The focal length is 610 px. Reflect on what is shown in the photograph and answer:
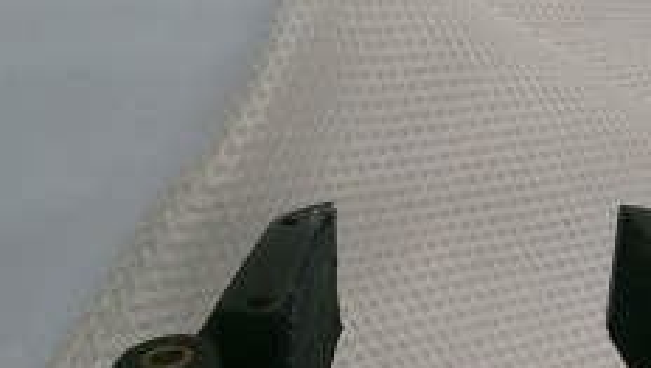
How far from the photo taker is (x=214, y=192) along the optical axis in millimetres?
170

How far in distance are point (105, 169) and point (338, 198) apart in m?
0.062

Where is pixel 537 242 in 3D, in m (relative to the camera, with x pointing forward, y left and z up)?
(0.182, -0.066, -0.018)

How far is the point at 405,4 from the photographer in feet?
0.705

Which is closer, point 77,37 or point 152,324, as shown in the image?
point 152,324

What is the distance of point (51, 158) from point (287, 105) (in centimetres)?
6.4

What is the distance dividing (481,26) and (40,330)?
165 mm

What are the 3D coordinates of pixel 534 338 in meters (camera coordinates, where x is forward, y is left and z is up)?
(0.167, -0.060, -0.045)

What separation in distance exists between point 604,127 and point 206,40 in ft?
0.447

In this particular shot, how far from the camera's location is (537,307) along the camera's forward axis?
0.172 m

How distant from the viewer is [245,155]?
0.177 m

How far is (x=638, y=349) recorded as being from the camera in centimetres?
8.7

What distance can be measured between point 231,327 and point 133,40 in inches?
5.48

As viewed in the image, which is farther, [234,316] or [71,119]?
[71,119]

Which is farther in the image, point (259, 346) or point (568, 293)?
point (568, 293)

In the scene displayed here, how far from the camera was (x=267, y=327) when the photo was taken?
0.075 metres

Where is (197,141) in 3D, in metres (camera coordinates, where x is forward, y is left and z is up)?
(0.181, 0.035, 0.011)

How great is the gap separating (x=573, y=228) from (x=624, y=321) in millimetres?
99

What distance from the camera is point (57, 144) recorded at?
0.174 meters

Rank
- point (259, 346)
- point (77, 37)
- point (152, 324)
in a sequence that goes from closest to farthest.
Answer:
point (259, 346) < point (152, 324) < point (77, 37)

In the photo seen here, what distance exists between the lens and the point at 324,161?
0.180 meters

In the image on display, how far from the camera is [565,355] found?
16.6 cm

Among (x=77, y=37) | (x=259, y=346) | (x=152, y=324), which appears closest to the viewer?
(x=259, y=346)
